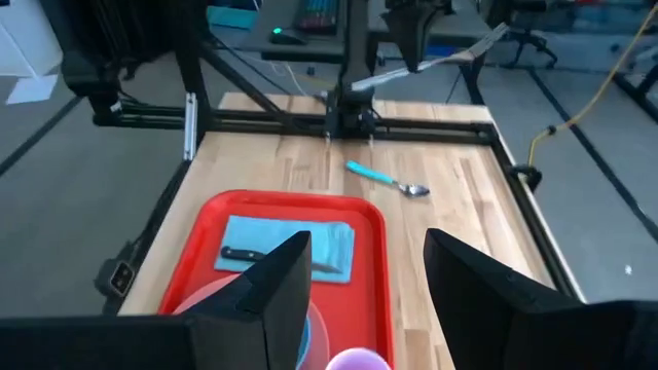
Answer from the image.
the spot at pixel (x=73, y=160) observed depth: 1901 millimeters
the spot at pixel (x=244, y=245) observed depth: 593 millimeters
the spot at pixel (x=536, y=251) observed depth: 622 millimeters
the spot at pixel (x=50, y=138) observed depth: 2035 millimeters
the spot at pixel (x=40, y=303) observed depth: 1321 millimeters
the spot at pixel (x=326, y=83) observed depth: 2548 millimeters
